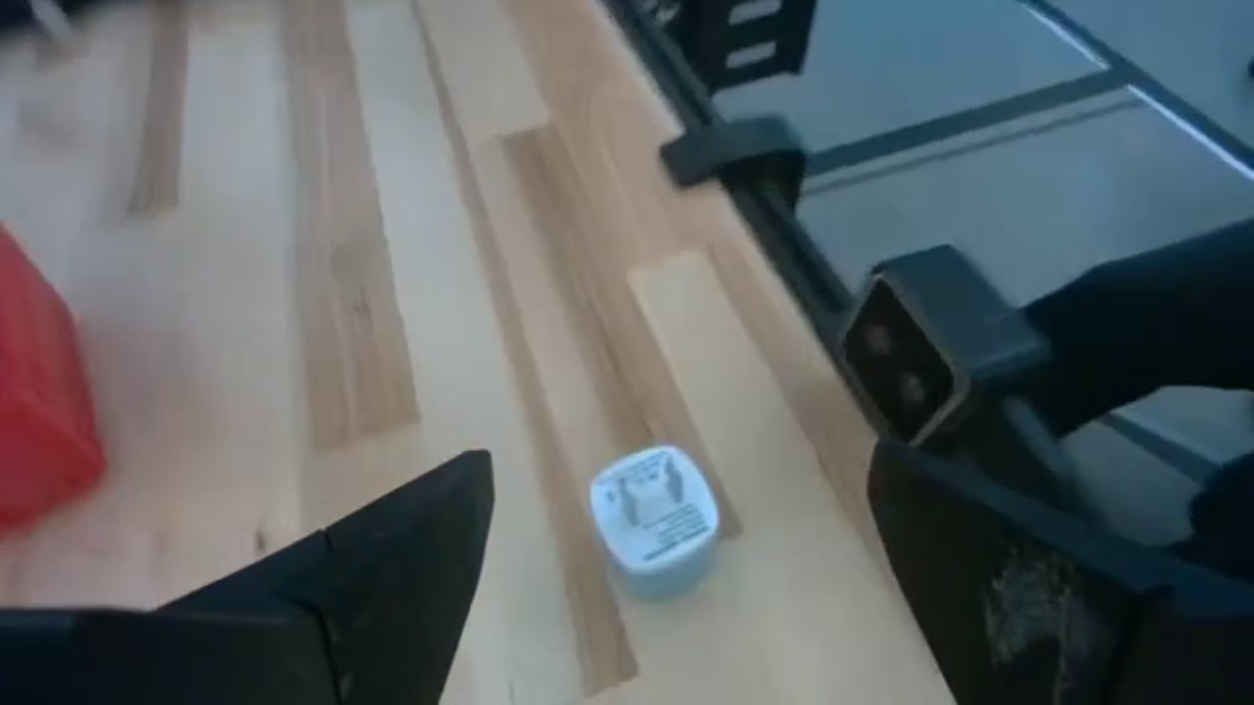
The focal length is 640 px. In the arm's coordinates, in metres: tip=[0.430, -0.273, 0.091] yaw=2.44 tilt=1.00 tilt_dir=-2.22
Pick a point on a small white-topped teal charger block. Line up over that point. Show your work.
Small white-topped teal charger block: pixel (651, 498)
Spot straight below the gripper: (693, 613)
Error right in the picture ≈ -0.009 m
Error up in the picture ≈ 0.019 m
Picture right, in the arm's axes = (cos(yaw), sin(yaw)) = (cos(2.44), sin(2.44)) = (-0.764, 0.645)
Picture up, in the arm's axes = (-sin(yaw), cos(yaw)) = (-0.645, -0.764)
Move = error right × picture right + error up × picture up = -0.009 × (-0.764, 0.645) + 0.019 × (-0.645, -0.764) = (-0.005, -0.020) m
Target = tip + move = (0.430, -0.273) + (-0.005, -0.020) = (0.425, -0.293) m
Distance to move = √((-0.005)² + (-0.020)²) = 0.021 m
Already lined up (within 0.02 m)? 0.021 ≥ 0.02, so no
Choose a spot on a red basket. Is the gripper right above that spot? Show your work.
Red basket: pixel (49, 443)
Spot straight below the gripper: (693, 613)
Error right in the picture ≈ -0.188 m
Error up in the picture ≈ 0.041 m
Picture right, in the arm's axes = (cos(yaw), sin(yaw)) = (cos(2.44), sin(2.44)) = (-0.764, 0.645)
Picture up, in the arm's axes = (-sin(yaw), cos(yaw)) = (-0.645, -0.764)
Move = error right × picture right + error up × picture up = -0.188 × (-0.764, 0.645) + 0.041 × (-0.645, -0.764) = (0.117, -0.153) m
Target = tip + move = (0.430, -0.273) + (0.117, -0.153) = (0.547, -0.426) m
Distance to move = √(0.117² + (-0.153)²) = 0.193 m
Lined up (within 0.02 m)? 0.193 ≥ 0.02, so no
